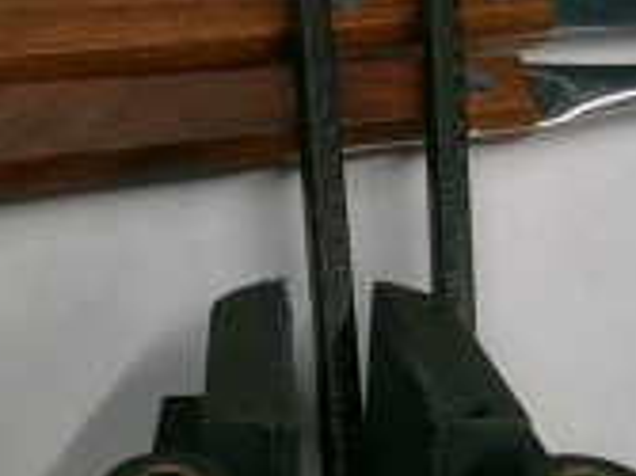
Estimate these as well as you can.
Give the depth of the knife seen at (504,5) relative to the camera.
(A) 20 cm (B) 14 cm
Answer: B
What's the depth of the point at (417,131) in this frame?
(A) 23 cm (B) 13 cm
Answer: B
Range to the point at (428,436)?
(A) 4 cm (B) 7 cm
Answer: B
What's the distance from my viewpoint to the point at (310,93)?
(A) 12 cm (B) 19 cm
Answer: A
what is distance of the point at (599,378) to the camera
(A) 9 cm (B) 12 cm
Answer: B
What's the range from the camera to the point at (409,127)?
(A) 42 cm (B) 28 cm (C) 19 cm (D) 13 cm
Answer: D
